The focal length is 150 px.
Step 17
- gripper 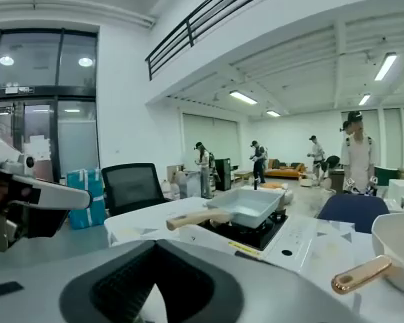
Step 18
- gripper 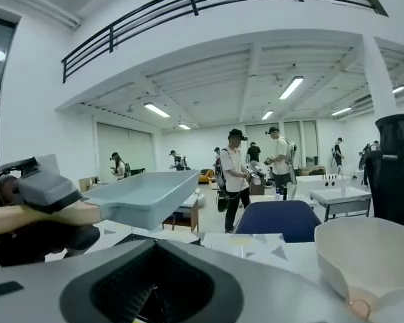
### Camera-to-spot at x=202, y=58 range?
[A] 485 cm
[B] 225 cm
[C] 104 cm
[B] 225 cm

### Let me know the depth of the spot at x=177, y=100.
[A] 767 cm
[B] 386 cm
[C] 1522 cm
[B] 386 cm

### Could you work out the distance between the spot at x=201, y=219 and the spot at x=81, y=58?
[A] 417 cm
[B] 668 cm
[A] 417 cm

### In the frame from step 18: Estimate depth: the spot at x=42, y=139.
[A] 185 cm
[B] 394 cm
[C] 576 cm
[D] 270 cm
[A] 185 cm

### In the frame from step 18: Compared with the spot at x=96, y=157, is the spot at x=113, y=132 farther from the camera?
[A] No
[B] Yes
[B] Yes

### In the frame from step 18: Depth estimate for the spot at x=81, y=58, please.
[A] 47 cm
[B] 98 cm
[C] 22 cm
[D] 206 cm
[D] 206 cm

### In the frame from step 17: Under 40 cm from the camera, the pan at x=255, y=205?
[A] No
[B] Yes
[A] No

